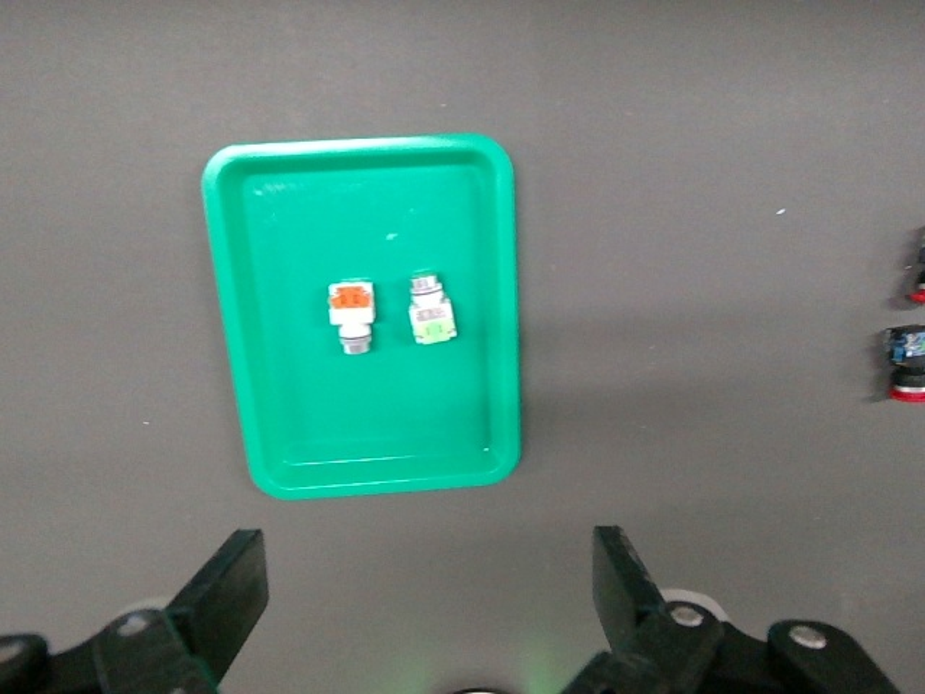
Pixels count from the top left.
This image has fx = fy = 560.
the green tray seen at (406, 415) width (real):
264 millimetres
